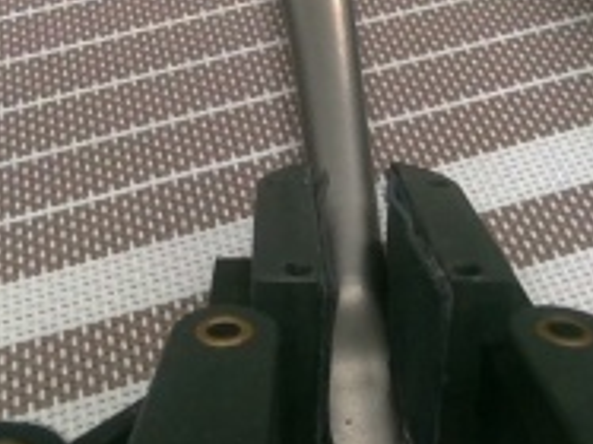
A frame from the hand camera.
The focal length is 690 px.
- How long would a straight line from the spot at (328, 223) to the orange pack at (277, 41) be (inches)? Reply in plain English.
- This photo doesn't show any orange pack.
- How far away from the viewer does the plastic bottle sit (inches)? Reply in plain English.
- I don't see any plastic bottle in this image.
- Where in the image can you see the placemat?
- (131, 122)
